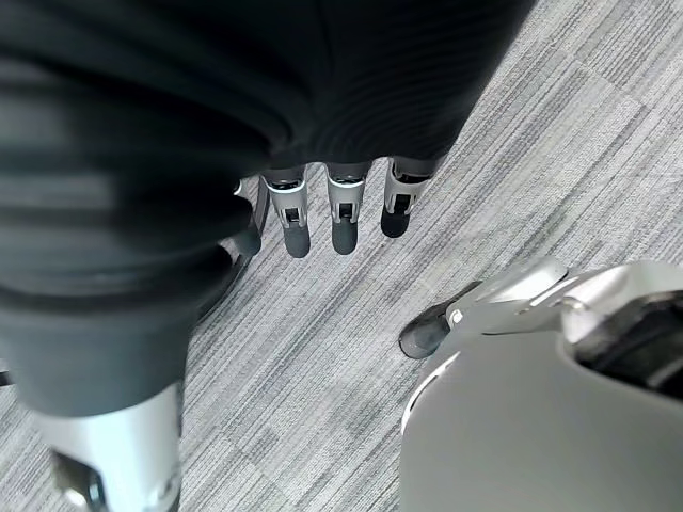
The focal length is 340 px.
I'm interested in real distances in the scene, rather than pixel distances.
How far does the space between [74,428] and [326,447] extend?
0.624 m

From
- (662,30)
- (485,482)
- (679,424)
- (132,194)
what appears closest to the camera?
(132,194)

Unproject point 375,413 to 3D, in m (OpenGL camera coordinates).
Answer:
(0.088, -0.250, -0.598)

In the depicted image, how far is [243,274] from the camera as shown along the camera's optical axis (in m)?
0.623

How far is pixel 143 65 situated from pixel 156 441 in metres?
0.071

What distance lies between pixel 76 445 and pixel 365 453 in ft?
2.048

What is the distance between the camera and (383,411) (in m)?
0.596

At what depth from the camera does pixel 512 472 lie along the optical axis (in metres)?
0.134

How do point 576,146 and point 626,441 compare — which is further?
point 576,146

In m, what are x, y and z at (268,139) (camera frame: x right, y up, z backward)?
(-0.011, 0.025, -0.064)

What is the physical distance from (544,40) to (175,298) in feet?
2.504

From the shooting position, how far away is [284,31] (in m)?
0.048

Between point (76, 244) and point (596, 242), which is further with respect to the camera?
point (596, 242)

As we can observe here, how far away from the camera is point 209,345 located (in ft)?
2.088

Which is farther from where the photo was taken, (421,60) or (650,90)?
(650,90)

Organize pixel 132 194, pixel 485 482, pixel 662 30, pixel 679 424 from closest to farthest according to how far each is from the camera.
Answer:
pixel 132 194 < pixel 679 424 < pixel 485 482 < pixel 662 30

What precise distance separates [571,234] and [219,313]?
2.058 ft

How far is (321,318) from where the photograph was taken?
23.81 inches

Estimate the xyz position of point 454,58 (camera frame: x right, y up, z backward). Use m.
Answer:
(0.024, 0.040, -0.064)

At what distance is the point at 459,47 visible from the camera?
2.45 inches

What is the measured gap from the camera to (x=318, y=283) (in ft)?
1.977

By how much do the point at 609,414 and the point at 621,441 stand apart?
0.066 m

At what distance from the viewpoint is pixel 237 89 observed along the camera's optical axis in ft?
0.170
